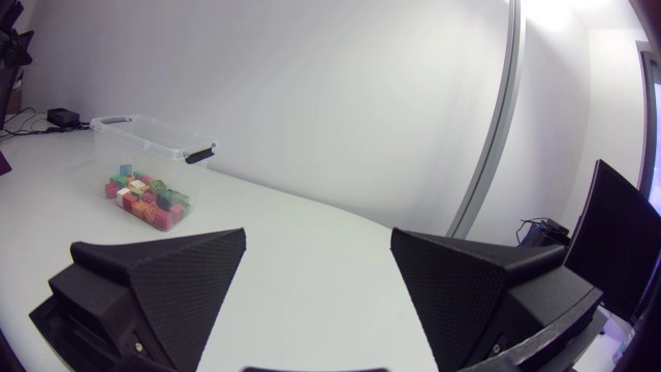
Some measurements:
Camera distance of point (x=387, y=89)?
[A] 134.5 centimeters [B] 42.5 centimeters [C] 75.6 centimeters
C
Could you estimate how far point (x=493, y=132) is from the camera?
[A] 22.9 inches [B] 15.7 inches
A
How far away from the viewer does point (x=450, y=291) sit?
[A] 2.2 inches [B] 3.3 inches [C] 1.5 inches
A
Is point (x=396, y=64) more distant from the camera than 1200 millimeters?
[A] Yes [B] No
B
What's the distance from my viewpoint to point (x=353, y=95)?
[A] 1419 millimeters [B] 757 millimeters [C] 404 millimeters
B
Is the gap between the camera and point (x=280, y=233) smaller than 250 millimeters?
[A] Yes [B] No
B
